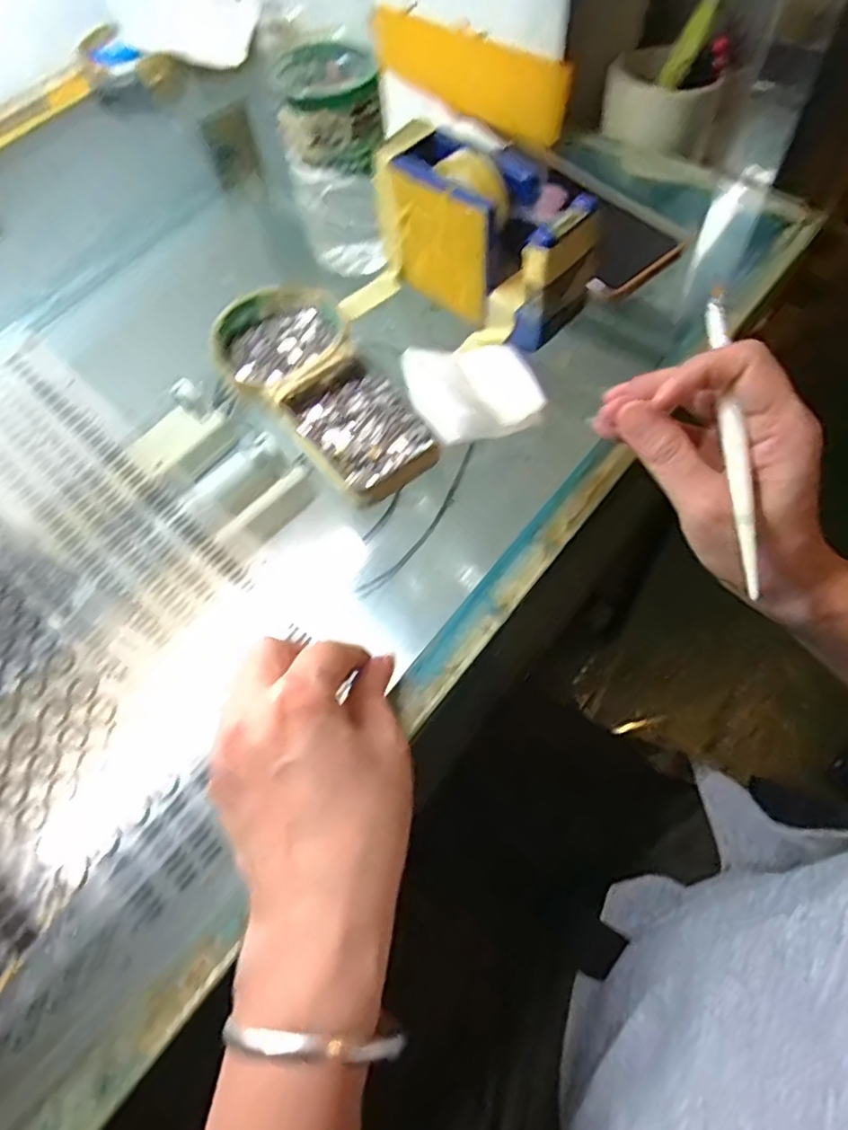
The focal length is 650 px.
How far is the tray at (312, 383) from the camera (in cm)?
38.6
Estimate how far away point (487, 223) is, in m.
0.36
